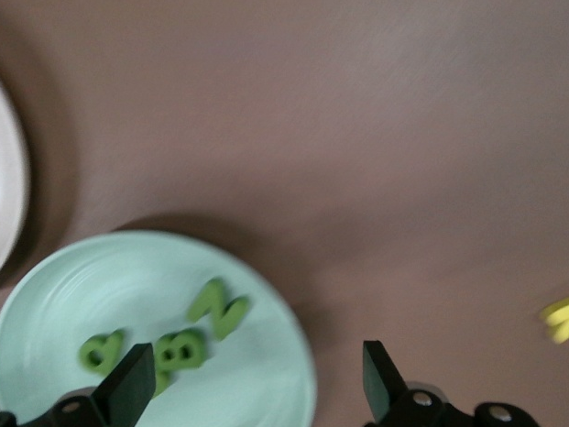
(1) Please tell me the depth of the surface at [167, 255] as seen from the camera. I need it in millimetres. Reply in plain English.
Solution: The distance between the lens and the surface at [167, 255] is 217 millimetres.
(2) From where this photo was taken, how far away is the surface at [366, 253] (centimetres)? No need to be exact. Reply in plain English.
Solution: Along the camera's viewing axis, the surface at [366, 253] is 22 centimetres out.
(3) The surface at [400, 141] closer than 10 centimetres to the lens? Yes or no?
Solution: No.
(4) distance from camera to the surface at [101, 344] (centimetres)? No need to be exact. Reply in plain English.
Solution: The distance from the camera to the surface at [101, 344] is 23 centimetres.
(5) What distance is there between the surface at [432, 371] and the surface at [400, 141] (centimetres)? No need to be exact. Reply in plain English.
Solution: The vector from the surface at [432, 371] to the surface at [400, 141] has a length of 16 centimetres.
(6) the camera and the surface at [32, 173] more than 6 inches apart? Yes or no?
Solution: Yes.
